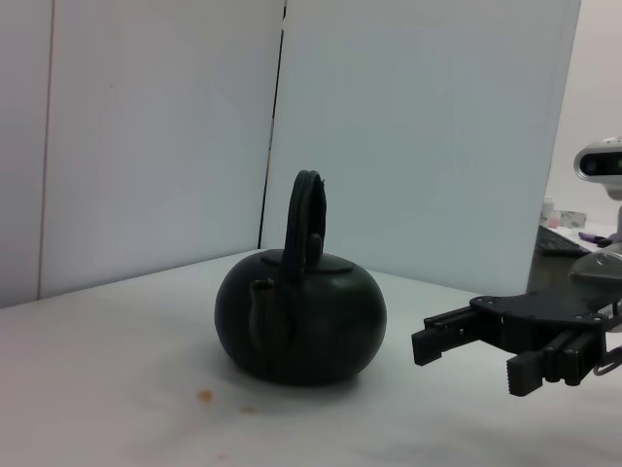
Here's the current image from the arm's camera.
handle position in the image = 306,221
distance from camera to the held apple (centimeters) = Not in view
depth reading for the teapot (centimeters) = 41.2
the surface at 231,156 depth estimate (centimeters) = 83.1
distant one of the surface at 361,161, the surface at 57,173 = surface at 361,161
